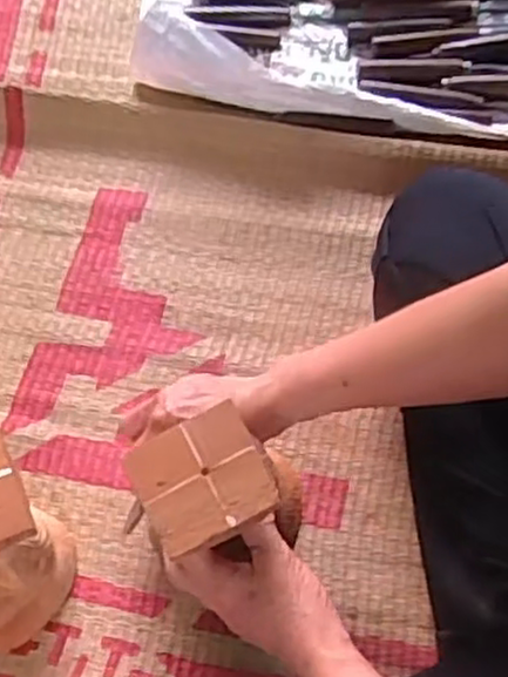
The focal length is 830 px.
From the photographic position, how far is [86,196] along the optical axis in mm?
814

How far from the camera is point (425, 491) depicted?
0.60 meters

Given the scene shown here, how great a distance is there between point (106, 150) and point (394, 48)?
0.962 ft

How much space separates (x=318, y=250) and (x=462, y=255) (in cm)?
18.0

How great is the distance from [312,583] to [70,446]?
0.904 feet

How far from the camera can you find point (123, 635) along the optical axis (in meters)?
0.62

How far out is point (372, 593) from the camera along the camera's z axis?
617mm

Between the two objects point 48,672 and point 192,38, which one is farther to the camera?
point 192,38

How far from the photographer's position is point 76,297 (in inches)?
30.17

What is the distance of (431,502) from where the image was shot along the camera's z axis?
0.60m

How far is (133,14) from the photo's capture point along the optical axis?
2.952 ft

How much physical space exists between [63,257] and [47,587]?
317 mm

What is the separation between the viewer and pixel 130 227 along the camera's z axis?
2.580 ft

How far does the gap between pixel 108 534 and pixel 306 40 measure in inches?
20.53

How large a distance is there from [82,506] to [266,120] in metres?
0.40

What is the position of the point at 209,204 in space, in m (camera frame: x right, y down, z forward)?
(-0.040, -0.121, 0.792)

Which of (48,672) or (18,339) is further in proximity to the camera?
(18,339)

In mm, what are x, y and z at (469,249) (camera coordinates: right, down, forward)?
(157, -62, 602)

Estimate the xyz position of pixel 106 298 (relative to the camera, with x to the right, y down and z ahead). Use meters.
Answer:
(-0.133, -0.033, 0.761)

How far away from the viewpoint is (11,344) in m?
0.75
